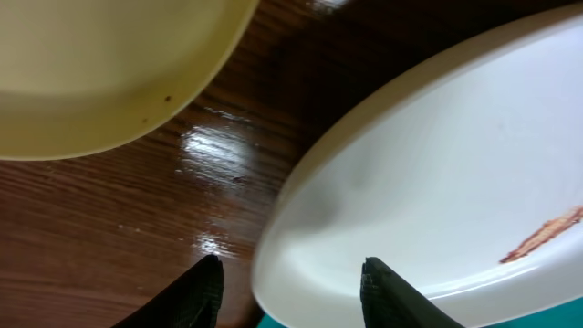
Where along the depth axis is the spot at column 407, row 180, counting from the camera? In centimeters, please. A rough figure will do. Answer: I'd say 12 cm.
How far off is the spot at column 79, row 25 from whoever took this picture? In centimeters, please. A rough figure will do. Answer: Approximately 10 cm.
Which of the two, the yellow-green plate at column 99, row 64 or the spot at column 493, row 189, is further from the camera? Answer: The spot at column 493, row 189.
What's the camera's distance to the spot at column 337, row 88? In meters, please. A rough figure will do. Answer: Somewhere near 0.11 m.
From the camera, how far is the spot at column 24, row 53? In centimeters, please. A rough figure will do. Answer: The camera is 11 cm from the spot at column 24, row 53.
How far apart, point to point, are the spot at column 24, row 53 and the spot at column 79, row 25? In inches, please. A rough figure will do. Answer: approx 1 in
